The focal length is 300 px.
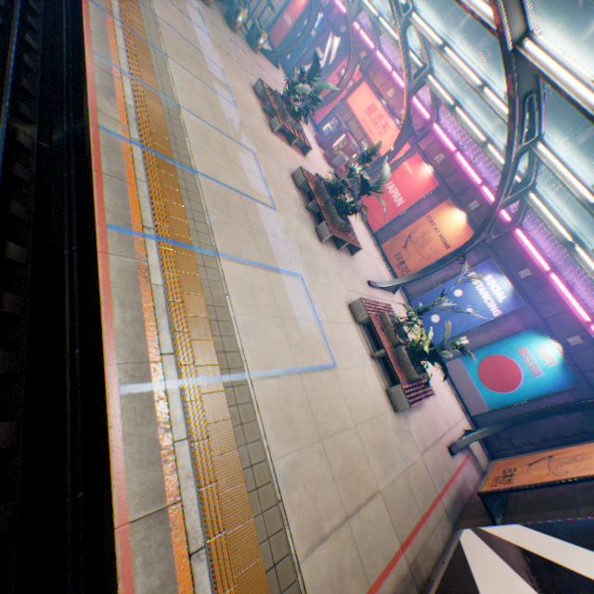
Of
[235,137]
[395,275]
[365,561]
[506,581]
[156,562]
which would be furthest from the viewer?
[395,275]

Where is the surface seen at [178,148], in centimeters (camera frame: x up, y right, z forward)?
(418, -332, 834)

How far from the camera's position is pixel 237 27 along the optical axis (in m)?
19.7

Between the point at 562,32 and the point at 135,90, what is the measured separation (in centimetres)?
2402

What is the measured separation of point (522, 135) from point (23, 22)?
45.2ft

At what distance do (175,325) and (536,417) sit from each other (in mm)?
13638

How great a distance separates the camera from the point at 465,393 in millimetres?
14227

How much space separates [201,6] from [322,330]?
21.2 m

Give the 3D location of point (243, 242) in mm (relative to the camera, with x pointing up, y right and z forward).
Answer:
(1501, -1475, 8211)

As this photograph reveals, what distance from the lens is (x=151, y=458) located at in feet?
13.3

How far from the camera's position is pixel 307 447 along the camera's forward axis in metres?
6.11

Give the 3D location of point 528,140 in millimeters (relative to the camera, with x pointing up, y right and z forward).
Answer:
(4202, 6222, 7980)

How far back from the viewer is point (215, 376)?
543cm

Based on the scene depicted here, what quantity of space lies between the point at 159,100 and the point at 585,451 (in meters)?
15.6

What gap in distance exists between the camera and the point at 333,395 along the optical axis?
763 cm

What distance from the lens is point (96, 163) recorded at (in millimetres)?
5980

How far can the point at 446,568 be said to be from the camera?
5242mm

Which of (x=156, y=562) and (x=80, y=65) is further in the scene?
(x=80, y=65)

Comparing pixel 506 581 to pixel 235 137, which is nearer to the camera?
pixel 506 581

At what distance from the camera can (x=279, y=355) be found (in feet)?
22.7

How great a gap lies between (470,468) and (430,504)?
447 centimetres

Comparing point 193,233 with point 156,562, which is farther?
point 193,233

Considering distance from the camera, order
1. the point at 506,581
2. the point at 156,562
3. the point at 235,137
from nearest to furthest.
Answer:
the point at 156,562
the point at 506,581
the point at 235,137
